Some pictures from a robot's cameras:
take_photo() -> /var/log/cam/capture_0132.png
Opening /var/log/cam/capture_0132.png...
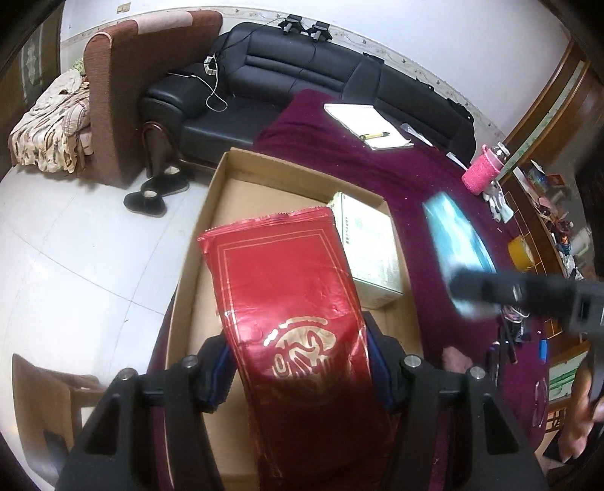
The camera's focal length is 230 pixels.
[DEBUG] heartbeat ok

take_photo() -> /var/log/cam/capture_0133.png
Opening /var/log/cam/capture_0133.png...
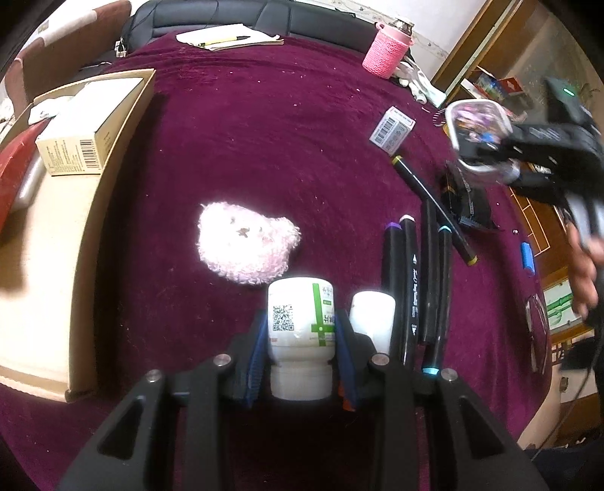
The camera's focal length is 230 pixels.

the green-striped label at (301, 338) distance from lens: 9.7 cm
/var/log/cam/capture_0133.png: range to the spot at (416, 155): 27.6 cm
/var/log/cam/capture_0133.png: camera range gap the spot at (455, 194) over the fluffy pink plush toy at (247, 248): 11.7 cm
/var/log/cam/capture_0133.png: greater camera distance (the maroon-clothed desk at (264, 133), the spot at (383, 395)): the maroon-clothed desk at (264, 133)
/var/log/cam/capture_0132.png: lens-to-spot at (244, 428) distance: 13.8 cm
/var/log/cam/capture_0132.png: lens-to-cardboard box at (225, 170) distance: 24.1 cm
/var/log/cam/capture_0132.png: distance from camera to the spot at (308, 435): 7.7 cm
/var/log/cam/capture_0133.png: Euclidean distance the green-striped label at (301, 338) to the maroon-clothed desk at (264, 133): 19.0 cm
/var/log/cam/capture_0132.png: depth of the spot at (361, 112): 50.1 cm
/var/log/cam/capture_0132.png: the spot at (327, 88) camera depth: 111.4 cm
